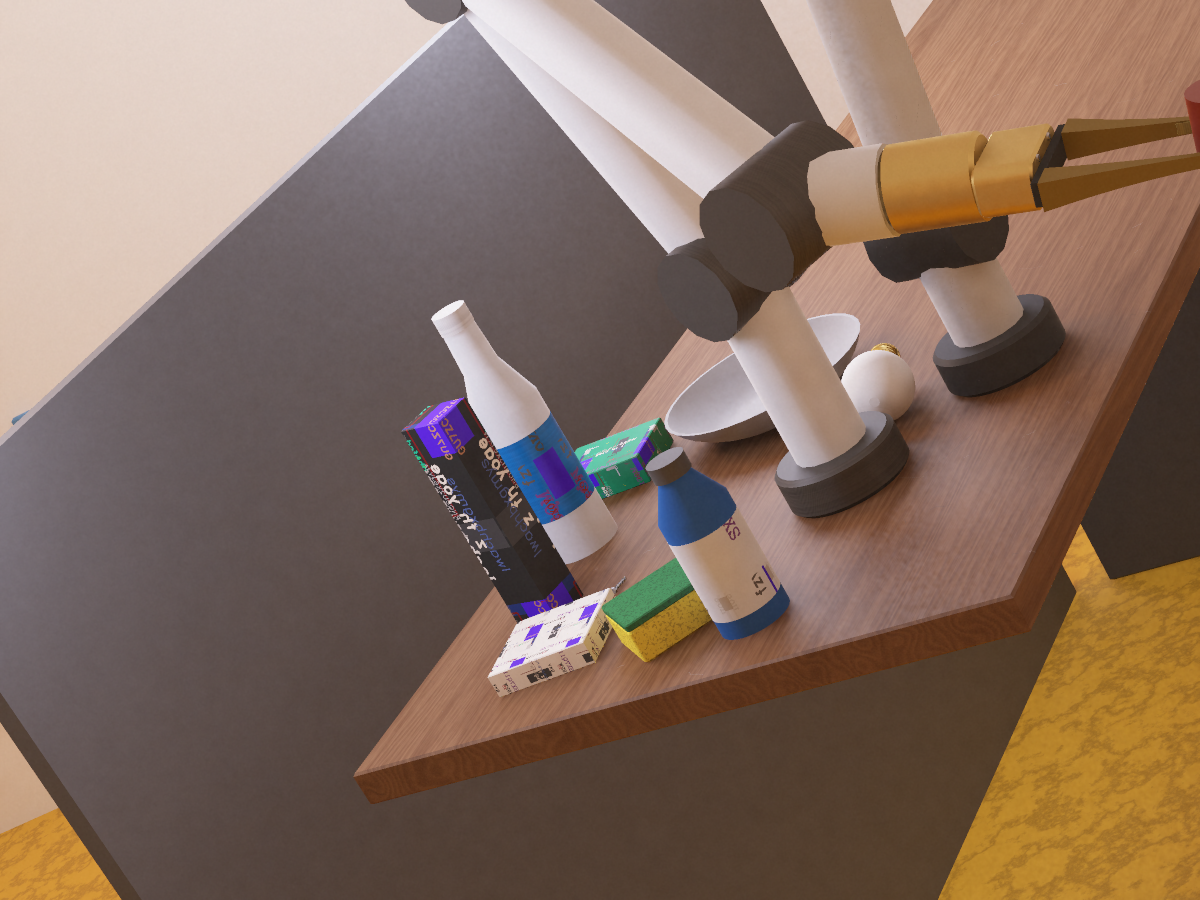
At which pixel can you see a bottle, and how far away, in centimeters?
(715, 548), 201.2 centimeters

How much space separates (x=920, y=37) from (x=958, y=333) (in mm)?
1145

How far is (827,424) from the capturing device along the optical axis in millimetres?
2144

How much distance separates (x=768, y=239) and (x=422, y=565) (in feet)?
3.412

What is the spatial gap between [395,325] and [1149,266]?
850 millimetres

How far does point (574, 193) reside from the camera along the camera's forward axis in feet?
10.368

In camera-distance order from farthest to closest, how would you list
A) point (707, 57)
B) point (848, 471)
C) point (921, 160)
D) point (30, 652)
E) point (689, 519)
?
point (707, 57) → point (30, 652) → point (848, 471) → point (689, 519) → point (921, 160)

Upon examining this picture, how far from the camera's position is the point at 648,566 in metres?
2.257

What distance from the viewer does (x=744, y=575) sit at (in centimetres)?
202.1

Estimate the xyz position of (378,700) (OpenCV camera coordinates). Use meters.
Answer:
(-0.206, 0.233, 2.655)

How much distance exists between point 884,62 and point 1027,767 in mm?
1593

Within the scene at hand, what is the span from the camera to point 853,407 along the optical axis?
2.167 m

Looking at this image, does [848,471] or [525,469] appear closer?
[848,471]

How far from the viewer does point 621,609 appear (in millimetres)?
2107

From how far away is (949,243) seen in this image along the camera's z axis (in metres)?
2.154

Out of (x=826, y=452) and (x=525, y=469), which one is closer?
(x=826, y=452)

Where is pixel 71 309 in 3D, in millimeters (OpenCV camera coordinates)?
(-901, -240, 4880)

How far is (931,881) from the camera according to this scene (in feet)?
11.101
